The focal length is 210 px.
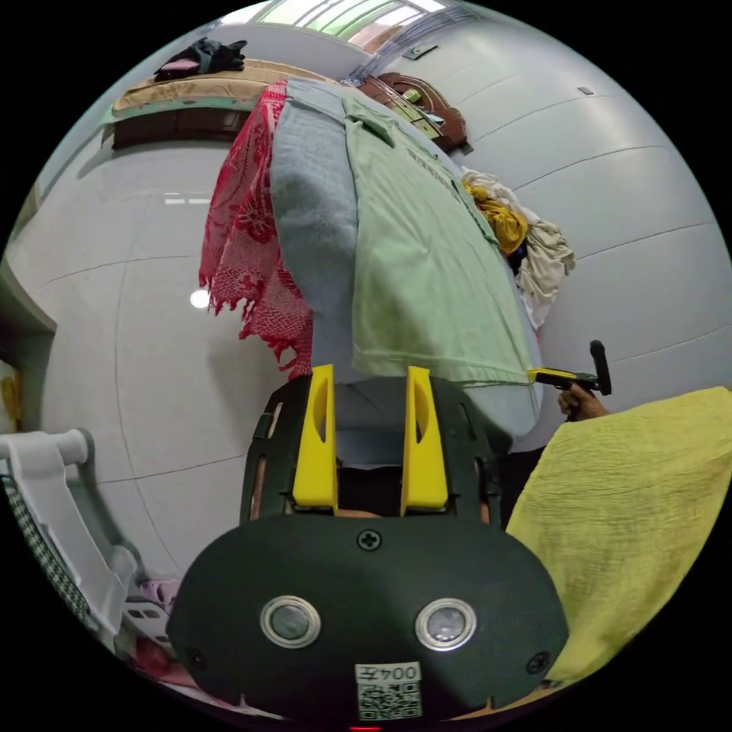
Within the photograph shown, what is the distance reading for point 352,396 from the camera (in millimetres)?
345

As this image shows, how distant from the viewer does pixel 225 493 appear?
65.1cm

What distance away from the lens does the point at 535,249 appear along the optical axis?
64.6 centimetres

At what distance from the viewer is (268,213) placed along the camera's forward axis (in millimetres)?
181

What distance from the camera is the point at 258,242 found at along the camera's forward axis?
21.8 centimetres

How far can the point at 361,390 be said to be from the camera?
1.075ft

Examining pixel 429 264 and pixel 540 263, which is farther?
pixel 540 263

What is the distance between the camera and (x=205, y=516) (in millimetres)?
571

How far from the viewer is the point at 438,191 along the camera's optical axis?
363 mm

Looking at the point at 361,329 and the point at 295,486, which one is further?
the point at 361,329

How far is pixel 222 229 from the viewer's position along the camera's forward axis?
29.2 centimetres

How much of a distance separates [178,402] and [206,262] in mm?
553

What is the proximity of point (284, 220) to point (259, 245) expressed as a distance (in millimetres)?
99

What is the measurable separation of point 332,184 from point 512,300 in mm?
584

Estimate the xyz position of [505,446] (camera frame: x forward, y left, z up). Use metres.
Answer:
(0.336, -0.250, -0.133)

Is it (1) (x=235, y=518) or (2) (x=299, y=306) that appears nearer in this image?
(2) (x=299, y=306)

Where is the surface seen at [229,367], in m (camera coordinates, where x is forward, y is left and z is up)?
(0.777, 0.574, 0.025)

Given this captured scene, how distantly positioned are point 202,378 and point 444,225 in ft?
3.023

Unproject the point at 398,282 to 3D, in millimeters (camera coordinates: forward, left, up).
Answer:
(176, -25, 79)

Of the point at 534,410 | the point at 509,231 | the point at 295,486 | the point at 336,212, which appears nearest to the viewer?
the point at 295,486

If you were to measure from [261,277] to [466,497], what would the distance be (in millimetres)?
340

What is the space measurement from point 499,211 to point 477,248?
45.4 cm

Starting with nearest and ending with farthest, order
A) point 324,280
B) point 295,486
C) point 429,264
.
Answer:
point 295,486
point 324,280
point 429,264
